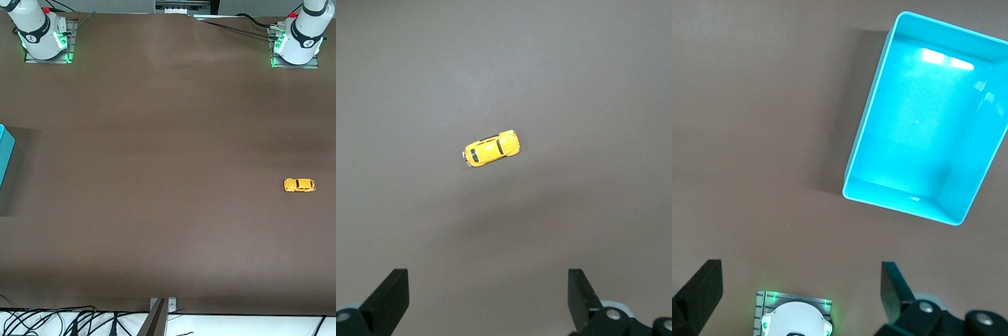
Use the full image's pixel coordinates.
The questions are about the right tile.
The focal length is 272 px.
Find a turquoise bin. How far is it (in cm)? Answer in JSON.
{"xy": [866, 150], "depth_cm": 57.5}
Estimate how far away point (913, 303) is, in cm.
10.9
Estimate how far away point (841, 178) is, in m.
0.59
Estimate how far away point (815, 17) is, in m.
0.50
